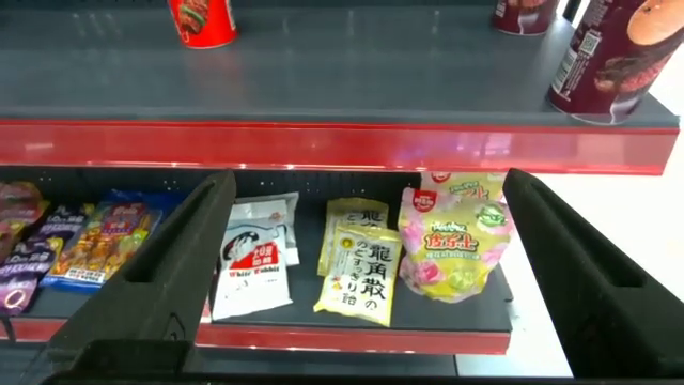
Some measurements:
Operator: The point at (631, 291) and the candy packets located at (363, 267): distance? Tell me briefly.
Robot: Close to 576 millimetres.
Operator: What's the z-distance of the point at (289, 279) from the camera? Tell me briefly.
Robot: Close to 644 millimetres.
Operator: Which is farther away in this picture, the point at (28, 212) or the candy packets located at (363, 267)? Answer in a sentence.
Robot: The point at (28, 212), it's more distant.
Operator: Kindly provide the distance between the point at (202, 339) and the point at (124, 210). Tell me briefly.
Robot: 322 millimetres
